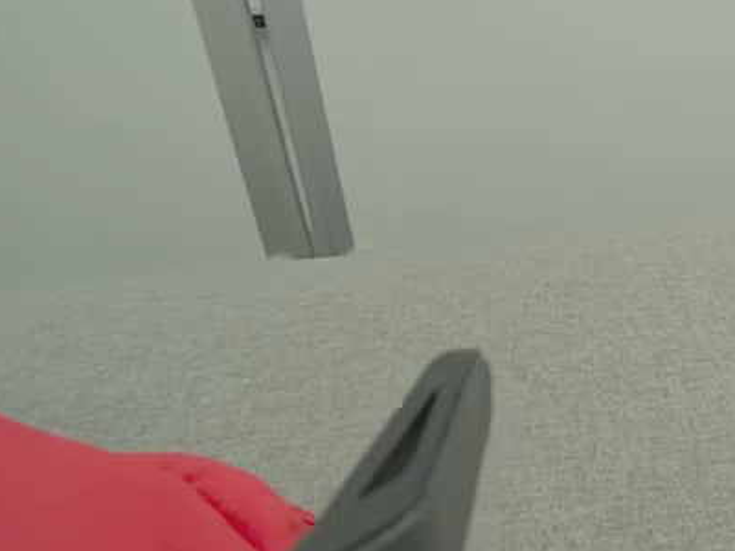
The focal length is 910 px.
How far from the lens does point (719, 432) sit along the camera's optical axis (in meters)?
0.30

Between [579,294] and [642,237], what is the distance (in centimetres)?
6.7

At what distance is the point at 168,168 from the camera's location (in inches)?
31.94

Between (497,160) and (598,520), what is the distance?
52.4cm

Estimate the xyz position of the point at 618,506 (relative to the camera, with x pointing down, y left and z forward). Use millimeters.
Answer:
(73, -77, 276)

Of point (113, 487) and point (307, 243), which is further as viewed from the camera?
point (307, 243)

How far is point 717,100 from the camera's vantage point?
71.0cm

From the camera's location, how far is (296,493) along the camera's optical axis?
0.31 meters

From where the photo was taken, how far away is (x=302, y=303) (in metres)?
0.44

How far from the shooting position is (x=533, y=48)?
0.72m

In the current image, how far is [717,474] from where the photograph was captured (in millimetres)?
278

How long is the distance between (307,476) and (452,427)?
0.23 m

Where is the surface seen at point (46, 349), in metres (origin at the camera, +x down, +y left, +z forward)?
(0.033, 0.132, 0.440)

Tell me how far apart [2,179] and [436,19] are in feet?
1.23

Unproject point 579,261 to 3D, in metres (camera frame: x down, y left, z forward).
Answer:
(-0.007, -0.102, 0.436)

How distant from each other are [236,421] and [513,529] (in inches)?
4.81

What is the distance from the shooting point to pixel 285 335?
41.4 cm

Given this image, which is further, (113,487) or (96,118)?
(96,118)

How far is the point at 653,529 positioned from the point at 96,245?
669 millimetres

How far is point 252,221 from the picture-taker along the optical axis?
2.704ft
